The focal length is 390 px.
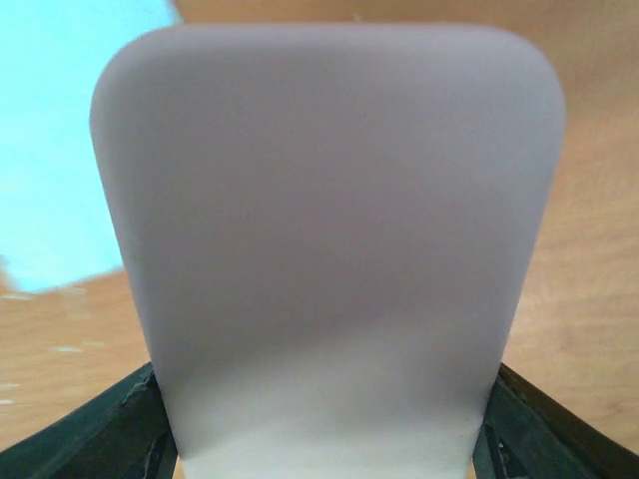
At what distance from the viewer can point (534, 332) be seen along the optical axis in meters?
0.171

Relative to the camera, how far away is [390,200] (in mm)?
62

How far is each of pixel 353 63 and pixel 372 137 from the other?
0.011 m

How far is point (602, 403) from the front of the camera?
17.8 cm

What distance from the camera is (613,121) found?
0.140 meters

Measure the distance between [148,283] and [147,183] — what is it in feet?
0.060

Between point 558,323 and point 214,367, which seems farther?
point 558,323

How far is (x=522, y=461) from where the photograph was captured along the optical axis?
0.229 ft

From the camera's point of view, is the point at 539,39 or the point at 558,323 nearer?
the point at 539,39

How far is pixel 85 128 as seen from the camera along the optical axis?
0.169 meters

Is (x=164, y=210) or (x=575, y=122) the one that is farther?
(x=575, y=122)

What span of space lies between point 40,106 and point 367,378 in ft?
0.594

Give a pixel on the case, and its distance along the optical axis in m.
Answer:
(329, 230), 0.063 m

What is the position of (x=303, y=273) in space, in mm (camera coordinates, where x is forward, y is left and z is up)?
(66, 3, -6)

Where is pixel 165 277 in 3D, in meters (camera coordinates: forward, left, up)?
(0.066, 0.026, -0.007)

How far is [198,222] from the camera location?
0.204ft

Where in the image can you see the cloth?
(60, 150)

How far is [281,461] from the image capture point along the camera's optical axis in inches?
3.39

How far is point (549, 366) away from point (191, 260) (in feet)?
0.578
